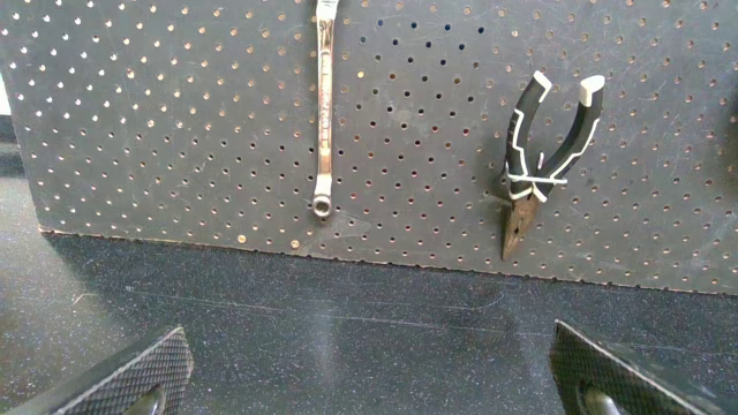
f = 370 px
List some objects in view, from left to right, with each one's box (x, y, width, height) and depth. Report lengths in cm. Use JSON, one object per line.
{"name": "black pegboard", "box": [0, 0, 738, 293], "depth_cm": 32.7}
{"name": "metal wrench", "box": [312, 0, 27, 218], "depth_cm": 27.2}
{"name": "black handled pliers", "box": [503, 71, 102, 188], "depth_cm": 29.1}

